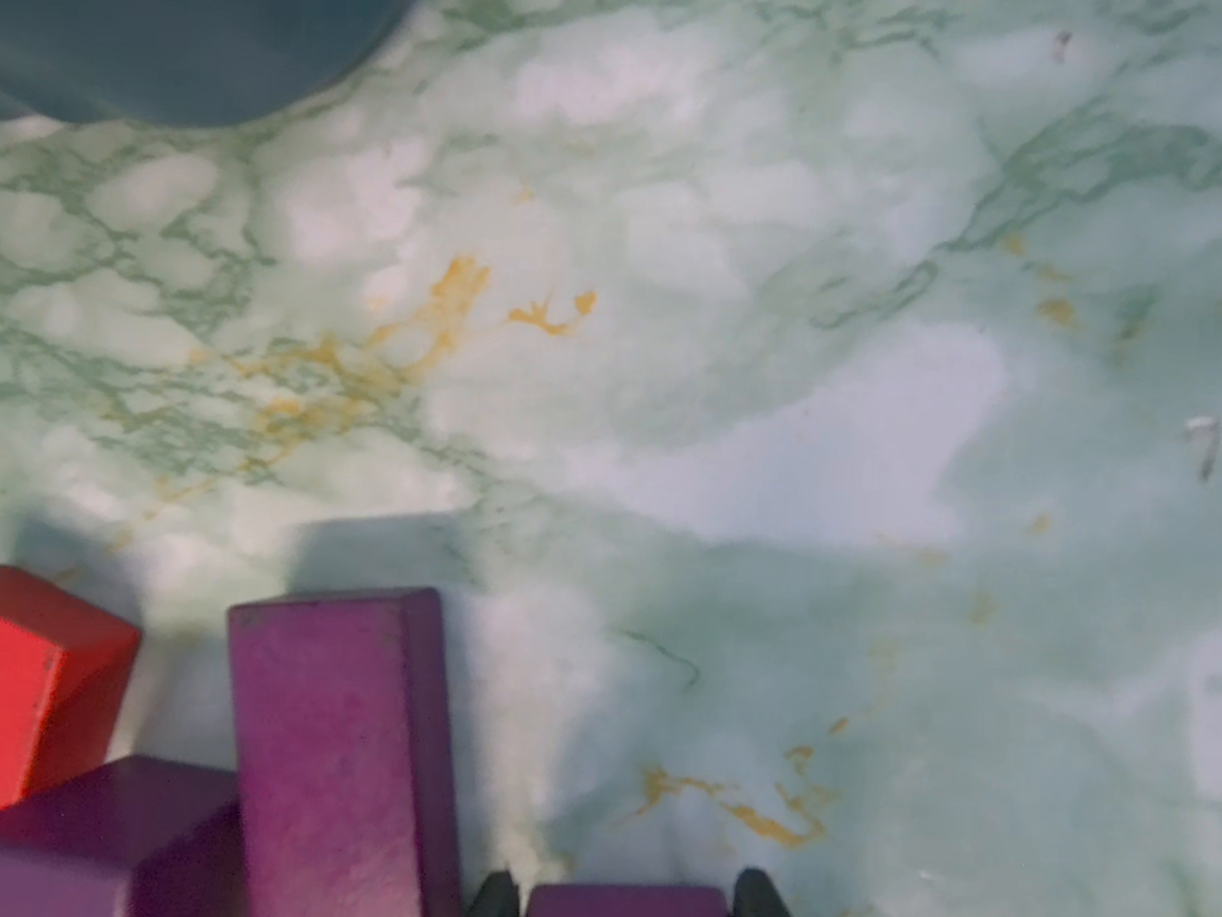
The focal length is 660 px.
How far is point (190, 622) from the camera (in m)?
0.12
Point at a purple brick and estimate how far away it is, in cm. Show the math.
Pixel: (341, 690)
Endpoints: (244, 817), (454, 803)
Size in the image = sqrt((454 - 244)^2 + (817 - 803)^2) = 210 px
Actual size: about 3.1 cm
Depth = focal length * actual size / size in the image = 660 * 3.1 / 210 = 9.7 cm
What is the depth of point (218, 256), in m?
0.11
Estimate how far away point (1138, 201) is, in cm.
9.4
